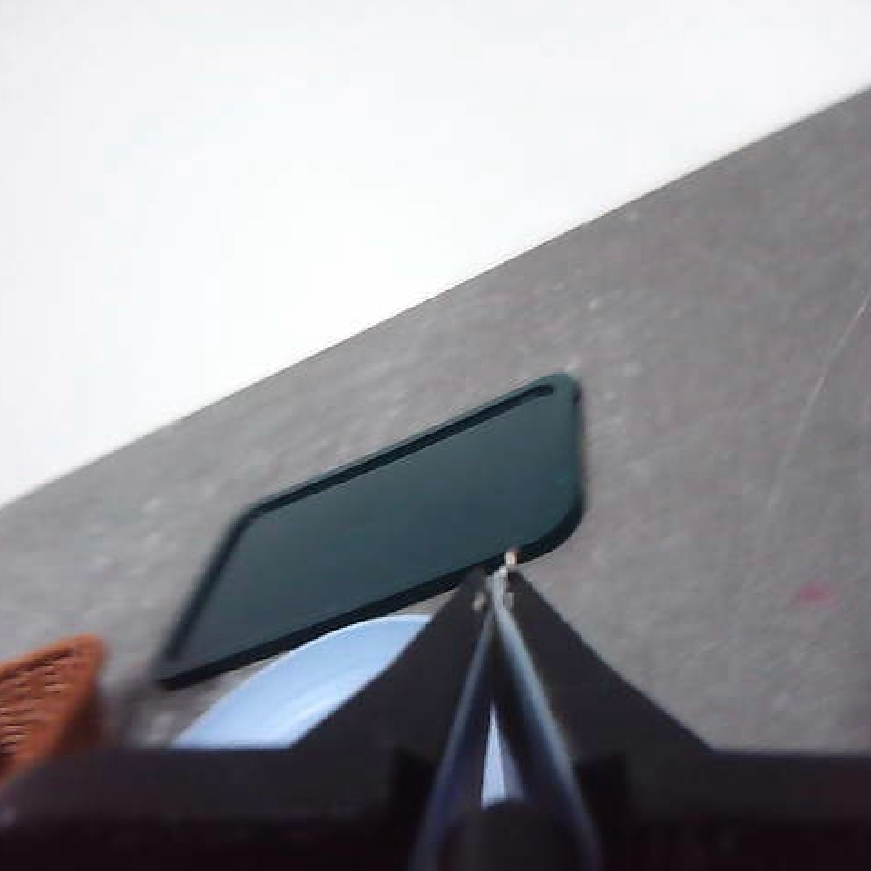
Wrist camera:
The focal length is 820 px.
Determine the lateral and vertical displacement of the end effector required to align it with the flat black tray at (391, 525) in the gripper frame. 0.060 m to the left and 0.145 m down
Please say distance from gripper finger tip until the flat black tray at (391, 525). 0.348 m
